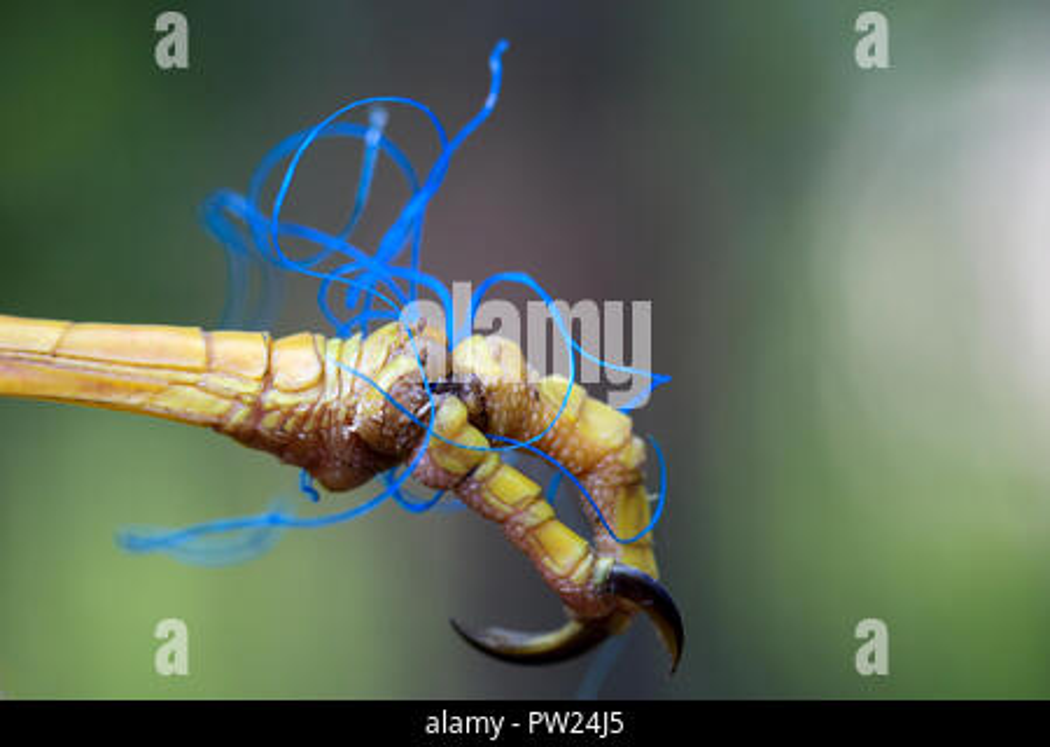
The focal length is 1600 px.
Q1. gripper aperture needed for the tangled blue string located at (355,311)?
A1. 4.5 cm

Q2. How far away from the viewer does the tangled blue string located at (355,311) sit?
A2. 15.8 cm

